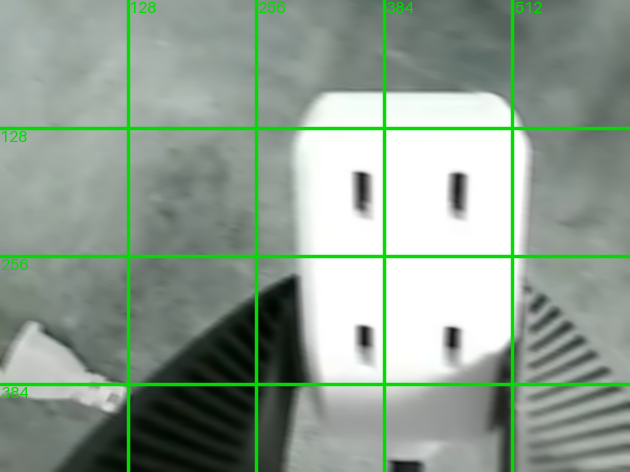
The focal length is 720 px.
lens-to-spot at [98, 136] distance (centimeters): 21.2
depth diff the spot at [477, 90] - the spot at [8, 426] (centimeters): -8.2
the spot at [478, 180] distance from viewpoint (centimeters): 9.6
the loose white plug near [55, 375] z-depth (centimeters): 25.5
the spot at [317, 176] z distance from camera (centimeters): 9.9
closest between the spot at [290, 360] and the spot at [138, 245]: spot at [290, 360]
